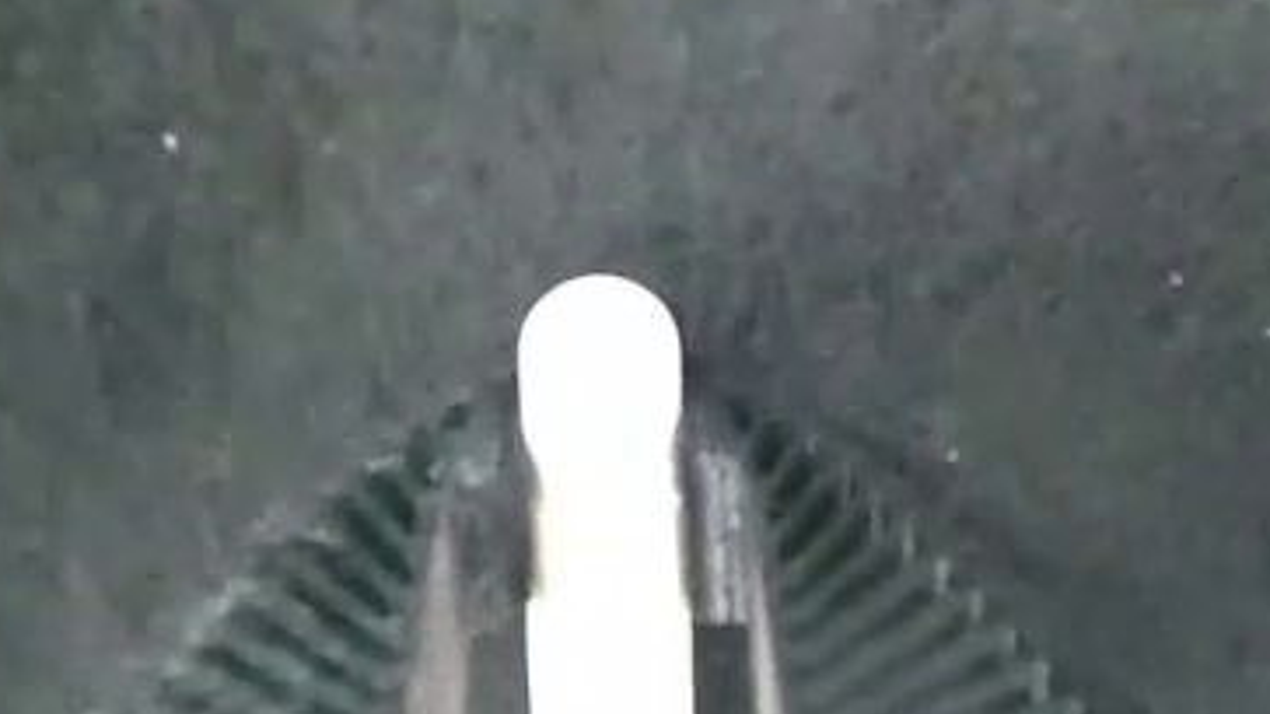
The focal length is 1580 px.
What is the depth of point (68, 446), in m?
0.12
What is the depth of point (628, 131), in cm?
11.7
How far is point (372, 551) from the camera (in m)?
0.10
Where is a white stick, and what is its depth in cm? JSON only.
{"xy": [600, 344], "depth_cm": 11.8}
